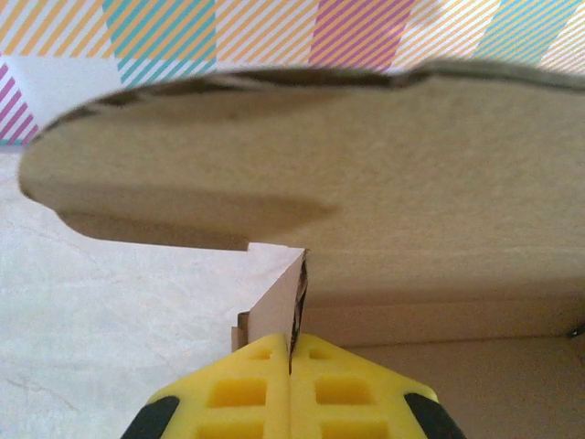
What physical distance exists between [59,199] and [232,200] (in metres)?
0.033

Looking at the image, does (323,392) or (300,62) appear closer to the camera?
(323,392)

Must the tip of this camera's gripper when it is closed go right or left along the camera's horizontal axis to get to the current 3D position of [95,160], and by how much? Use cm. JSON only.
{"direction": "left", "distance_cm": 3.1}

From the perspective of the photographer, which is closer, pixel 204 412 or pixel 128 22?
pixel 204 412

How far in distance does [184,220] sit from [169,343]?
0.659ft

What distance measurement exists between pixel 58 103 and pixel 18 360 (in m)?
0.230

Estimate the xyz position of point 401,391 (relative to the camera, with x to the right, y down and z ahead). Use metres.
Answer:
(0.020, 0.030, 0.063)

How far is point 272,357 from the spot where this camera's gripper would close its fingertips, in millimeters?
16

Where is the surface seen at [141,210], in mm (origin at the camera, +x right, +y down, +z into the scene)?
(-30, -2, 74)

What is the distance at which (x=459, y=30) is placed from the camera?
13.61 inches

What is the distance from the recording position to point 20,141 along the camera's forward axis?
356 millimetres

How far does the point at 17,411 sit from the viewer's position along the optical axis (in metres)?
0.215

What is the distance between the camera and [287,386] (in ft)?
0.216

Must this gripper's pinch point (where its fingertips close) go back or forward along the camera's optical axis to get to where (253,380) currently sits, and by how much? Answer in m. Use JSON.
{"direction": "back", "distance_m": 0.023}

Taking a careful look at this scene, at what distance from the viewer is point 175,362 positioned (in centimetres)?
24.4

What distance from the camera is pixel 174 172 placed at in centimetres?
6.0

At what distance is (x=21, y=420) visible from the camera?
0.213 m

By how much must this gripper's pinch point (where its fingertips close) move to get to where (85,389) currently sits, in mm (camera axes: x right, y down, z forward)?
(-130, 72, 134)

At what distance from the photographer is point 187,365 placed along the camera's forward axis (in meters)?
0.243

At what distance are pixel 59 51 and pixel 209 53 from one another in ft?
0.406

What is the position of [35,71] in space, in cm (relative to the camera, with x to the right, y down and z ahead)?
(-21.8, -12.9, 30.8)

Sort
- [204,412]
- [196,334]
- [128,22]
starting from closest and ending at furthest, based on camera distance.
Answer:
[204,412], [196,334], [128,22]

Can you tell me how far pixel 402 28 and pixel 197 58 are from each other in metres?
0.192

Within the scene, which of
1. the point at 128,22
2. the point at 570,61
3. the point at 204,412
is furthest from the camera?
the point at 570,61

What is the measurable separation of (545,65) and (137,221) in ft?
1.589

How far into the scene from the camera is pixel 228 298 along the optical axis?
276 millimetres

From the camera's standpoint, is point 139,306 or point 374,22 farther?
point 374,22
